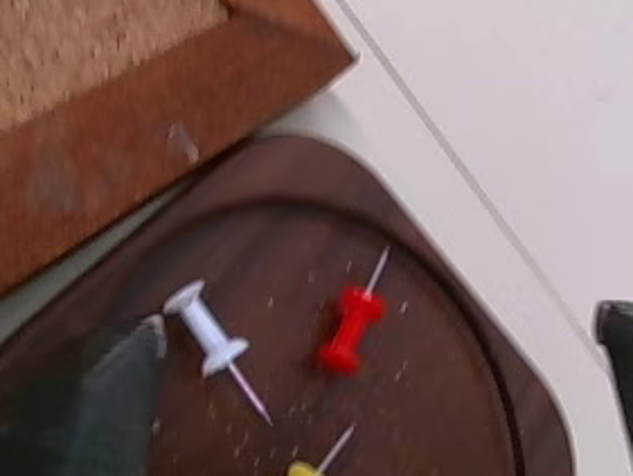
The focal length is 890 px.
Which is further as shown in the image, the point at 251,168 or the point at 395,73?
the point at 395,73

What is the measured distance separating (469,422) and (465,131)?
8.1cm

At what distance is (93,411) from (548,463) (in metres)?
0.130

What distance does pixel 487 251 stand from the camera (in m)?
0.214

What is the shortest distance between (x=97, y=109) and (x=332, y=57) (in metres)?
0.055

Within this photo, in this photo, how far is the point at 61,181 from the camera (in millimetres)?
136

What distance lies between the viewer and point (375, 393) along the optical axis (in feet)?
0.549

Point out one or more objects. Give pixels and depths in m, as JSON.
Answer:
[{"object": "small brown tray", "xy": [478, 438], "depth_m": 0.177}]

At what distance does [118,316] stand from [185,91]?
0.141ft

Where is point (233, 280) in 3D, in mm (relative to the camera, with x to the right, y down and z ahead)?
(-15, 8, 156)

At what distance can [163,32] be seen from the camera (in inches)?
6.33

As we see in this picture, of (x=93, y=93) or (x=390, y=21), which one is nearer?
(x=93, y=93)

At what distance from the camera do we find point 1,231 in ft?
0.419

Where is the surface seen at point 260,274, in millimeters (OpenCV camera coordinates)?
(-10, 7, 160)

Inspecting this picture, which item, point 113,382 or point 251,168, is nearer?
point 113,382

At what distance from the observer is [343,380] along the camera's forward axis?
164mm

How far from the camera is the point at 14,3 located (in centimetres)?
14.5

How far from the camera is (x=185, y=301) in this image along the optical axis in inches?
5.78
